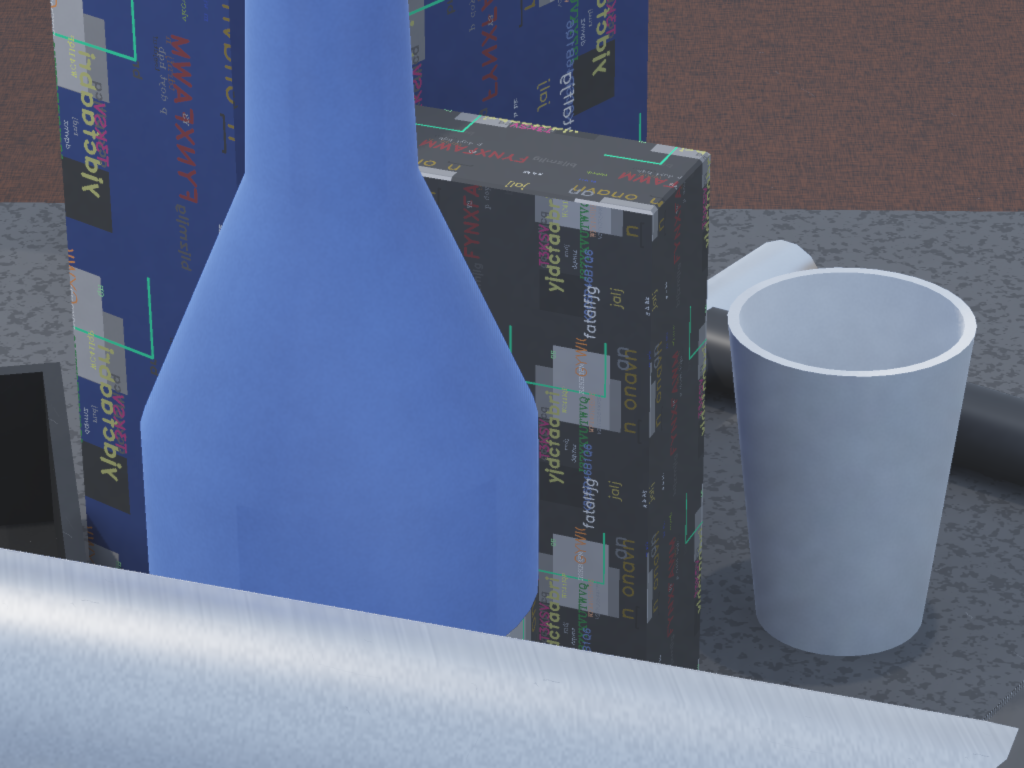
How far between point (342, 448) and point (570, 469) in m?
0.207

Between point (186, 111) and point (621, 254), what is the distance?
0.113 m

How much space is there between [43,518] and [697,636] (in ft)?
0.718

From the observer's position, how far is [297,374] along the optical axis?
0.634 m

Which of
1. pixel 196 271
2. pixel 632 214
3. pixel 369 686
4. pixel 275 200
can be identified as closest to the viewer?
pixel 369 686

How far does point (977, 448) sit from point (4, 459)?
0.281m

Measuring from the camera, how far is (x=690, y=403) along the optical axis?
848 millimetres

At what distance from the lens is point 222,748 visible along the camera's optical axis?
0.541 meters

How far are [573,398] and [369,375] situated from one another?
0.198 m

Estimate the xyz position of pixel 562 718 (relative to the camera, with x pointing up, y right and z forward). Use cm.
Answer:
(-5.4, 0.8, 56.1)

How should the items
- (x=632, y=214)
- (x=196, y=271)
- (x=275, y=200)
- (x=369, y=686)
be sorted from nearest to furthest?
(x=369, y=686), (x=275, y=200), (x=632, y=214), (x=196, y=271)

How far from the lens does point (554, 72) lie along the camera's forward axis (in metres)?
0.923

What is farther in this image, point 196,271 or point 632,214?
point 196,271

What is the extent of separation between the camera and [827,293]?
95.2 centimetres

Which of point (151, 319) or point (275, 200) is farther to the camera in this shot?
point (151, 319)

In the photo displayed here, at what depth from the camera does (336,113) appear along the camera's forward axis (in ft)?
2.046

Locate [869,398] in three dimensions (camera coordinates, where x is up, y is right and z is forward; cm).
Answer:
(-0.4, 9.2, 89.9)

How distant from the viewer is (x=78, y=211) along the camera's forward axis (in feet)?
2.872

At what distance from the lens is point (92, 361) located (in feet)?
2.931

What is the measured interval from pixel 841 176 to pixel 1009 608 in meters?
2.236

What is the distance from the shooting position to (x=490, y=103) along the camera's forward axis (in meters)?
0.904

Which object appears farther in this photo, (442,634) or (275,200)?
(275,200)

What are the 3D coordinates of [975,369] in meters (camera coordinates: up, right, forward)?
(0.005, 0.145, 1.097)
